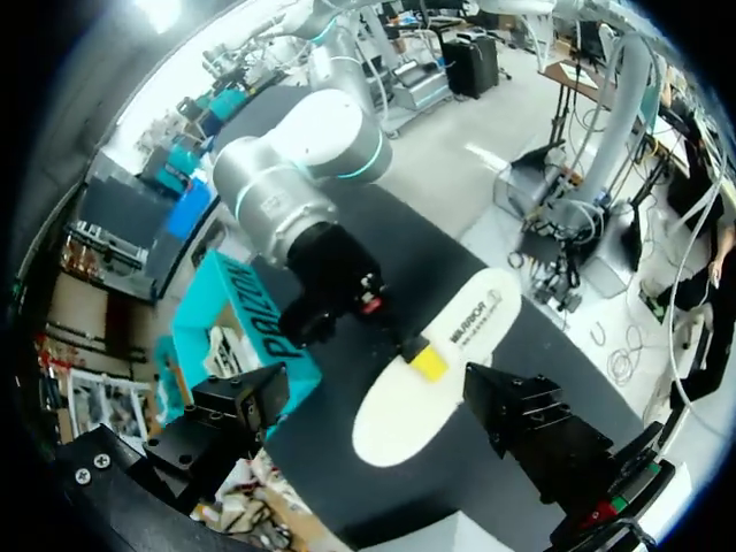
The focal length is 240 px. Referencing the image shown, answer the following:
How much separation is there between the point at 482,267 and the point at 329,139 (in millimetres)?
344

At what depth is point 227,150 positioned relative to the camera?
232mm

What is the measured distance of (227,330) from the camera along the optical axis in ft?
1.884

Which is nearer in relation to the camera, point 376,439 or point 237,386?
point 237,386

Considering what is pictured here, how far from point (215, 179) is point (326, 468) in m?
0.574

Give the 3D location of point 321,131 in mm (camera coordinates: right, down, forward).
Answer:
(-59, -165, 225)

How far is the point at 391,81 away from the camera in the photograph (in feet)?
5.001

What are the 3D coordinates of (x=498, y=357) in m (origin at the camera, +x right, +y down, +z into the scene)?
(0.213, 0.129, 0.369)

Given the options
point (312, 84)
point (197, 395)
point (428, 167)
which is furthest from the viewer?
point (428, 167)

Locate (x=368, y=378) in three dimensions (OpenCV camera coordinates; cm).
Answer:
(-1.3, 18.5, 44.2)

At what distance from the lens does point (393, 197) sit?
0.548 m

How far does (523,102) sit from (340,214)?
2.087 meters

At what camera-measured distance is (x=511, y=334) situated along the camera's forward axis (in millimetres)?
372

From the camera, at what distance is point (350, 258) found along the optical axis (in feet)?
0.690

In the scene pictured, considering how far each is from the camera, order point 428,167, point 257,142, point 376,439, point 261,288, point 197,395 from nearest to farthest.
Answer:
point 197,395, point 376,439, point 257,142, point 261,288, point 428,167

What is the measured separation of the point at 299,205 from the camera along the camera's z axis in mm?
220

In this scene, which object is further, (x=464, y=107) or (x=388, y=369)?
(x=464, y=107)

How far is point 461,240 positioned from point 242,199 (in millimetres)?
1089

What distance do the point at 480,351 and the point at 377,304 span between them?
113 millimetres

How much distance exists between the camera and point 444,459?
0.343 m

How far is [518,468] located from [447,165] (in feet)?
5.248

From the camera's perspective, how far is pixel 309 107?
0.219 metres

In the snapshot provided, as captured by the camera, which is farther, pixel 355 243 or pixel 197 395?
pixel 355 243
